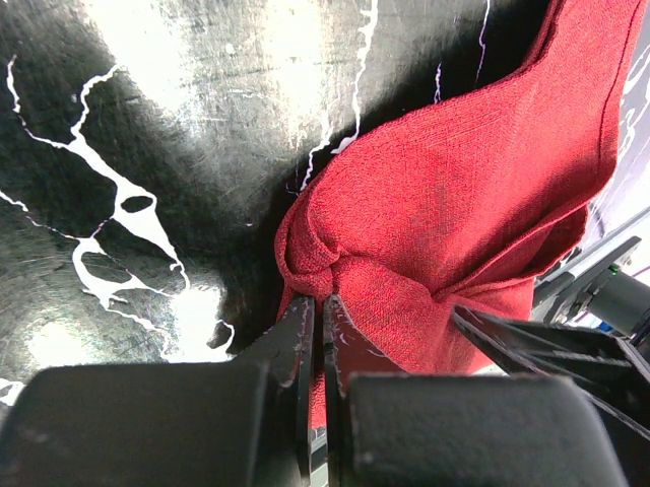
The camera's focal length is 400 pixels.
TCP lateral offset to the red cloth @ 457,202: right: 6 centimetres
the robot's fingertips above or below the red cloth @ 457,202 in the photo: below
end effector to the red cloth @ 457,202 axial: 4 centimetres
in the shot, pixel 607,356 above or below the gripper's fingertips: below
